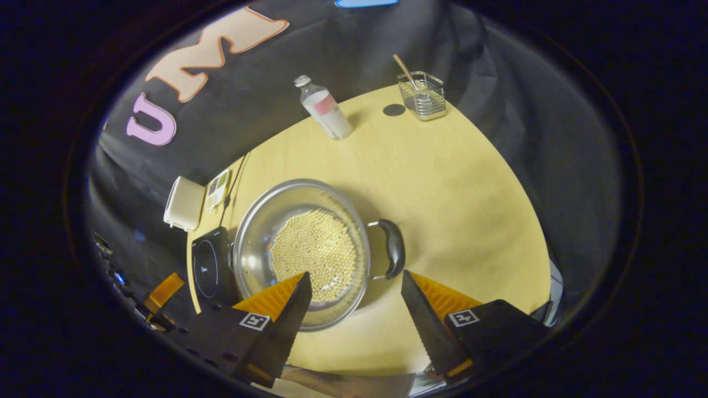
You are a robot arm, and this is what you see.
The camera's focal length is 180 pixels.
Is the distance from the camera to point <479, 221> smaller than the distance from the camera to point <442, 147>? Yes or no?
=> yes
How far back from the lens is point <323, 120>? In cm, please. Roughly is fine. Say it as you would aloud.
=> thirty-four centimetres
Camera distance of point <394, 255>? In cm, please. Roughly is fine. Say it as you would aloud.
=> twenty centimetres
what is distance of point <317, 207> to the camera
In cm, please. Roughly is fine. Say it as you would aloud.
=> thirty-three centimetres
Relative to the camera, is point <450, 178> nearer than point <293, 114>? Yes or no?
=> yes
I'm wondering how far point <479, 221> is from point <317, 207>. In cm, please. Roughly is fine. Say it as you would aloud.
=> twenty-eight centimetres
